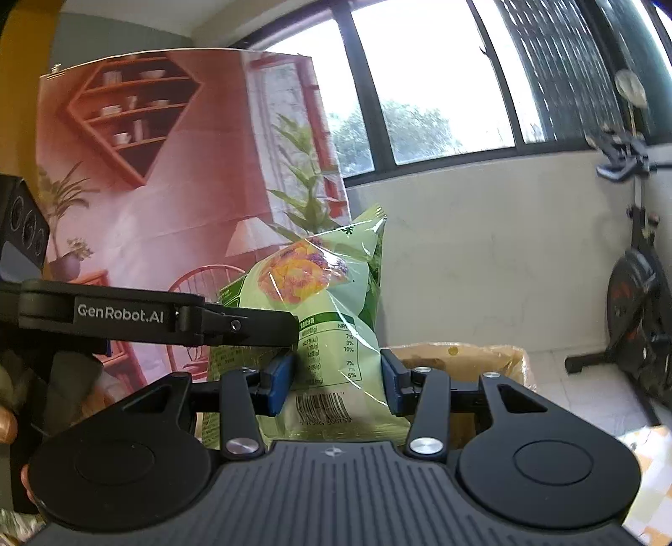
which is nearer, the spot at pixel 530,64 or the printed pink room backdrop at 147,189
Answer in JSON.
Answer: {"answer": "printed pink room backdrop at 147,189"}
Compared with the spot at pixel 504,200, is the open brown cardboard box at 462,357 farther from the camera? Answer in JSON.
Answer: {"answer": false}
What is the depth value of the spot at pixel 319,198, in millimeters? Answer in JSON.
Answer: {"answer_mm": 1306}
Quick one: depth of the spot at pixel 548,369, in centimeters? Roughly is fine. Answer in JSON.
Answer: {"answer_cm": 121}
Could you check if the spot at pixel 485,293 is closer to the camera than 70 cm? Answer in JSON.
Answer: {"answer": false}
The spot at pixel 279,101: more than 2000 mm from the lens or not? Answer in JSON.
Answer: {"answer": false}
